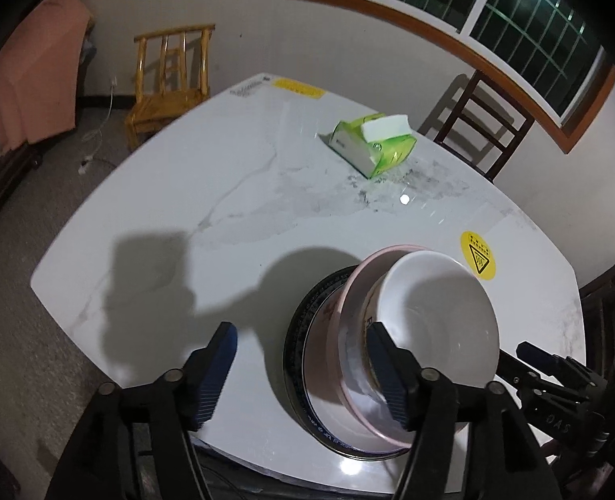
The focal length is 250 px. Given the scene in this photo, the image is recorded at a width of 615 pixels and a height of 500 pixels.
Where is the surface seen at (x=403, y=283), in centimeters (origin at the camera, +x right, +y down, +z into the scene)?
(6.8, 2.3, 16.4)

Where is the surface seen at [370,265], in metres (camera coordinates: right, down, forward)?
(0.043, 0.010, 0.162)

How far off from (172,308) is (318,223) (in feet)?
0.64

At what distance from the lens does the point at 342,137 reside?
366 millimetres

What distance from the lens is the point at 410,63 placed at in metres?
0.76

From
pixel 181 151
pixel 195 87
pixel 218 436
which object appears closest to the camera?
pixel 218 436

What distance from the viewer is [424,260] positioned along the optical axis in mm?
160

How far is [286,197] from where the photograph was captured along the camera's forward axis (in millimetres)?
317

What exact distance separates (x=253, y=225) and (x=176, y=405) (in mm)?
240

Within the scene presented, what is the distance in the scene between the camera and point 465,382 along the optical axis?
0.14 metres

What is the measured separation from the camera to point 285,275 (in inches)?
10.24

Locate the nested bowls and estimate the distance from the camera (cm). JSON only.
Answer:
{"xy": [435, 311], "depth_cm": 17.7}

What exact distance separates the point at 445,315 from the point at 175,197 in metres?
0.33

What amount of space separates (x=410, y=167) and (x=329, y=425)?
0.45 metres

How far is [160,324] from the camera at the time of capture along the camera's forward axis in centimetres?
20.3

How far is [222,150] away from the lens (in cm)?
34.3

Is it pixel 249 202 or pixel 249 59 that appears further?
pixel 249 59

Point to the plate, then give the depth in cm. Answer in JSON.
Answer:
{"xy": [299, 343], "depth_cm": 18.8}

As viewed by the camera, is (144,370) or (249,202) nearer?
(144,370)
